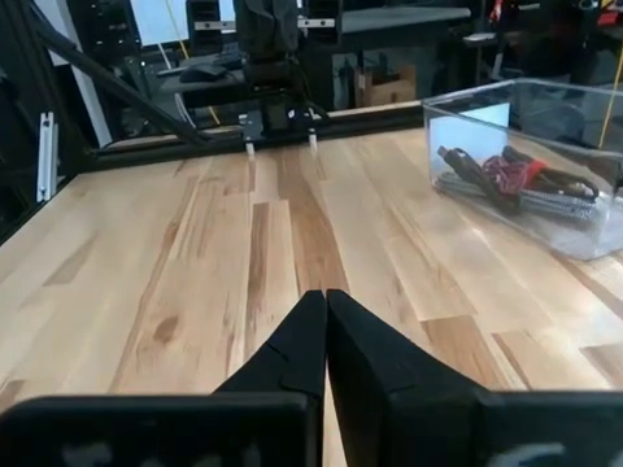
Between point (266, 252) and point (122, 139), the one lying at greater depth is point (122, 139).
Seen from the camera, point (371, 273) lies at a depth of 14.9 inches.
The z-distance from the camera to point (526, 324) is 12.2 inches.
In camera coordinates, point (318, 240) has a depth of 17.2 inches.
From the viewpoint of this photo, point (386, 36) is 39.4 inches away.
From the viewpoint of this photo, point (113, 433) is 1.3 inches away.
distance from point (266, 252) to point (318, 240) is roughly 2.2 inches
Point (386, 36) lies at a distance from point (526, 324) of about 34.3 inches.
